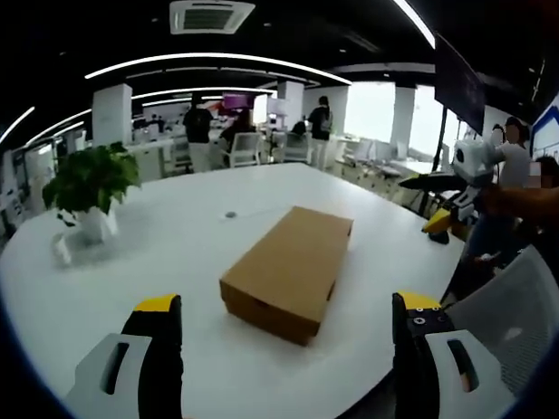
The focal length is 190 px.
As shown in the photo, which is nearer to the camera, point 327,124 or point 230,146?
point 230,146

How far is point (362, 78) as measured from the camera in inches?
166.59

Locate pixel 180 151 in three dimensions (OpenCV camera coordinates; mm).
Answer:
(-1628, -950, 2756)

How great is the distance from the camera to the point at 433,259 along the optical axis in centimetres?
42.1

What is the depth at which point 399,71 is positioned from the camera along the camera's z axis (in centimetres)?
310.0

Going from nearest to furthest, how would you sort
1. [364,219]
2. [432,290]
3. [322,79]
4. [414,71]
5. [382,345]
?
[382,345], [432,290], [364,219], [414,71], [322,79]

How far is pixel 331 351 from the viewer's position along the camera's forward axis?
234 mm

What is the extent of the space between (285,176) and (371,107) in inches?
196.92

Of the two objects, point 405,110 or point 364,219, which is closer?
point 364,219

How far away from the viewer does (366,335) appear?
25.4 cm

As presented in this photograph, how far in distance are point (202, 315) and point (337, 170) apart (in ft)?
14.49

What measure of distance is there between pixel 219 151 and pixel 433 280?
3.08 meters

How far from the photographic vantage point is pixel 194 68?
3702mm

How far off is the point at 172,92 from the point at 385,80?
652.3 cm

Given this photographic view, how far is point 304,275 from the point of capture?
0.903 ft

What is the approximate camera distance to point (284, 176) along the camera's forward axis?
41.04 inches

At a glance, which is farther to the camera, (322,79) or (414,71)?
(322,79)

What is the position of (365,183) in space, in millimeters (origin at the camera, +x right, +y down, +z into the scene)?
(1755, -544, 3627)

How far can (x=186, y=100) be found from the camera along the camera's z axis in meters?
5.32

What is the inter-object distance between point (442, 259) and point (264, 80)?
7334mm

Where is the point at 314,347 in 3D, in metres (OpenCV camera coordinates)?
(0.053, 0.219, 0.242)

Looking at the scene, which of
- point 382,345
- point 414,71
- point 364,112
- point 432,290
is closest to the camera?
point 382,345

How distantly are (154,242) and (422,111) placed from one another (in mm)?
5309
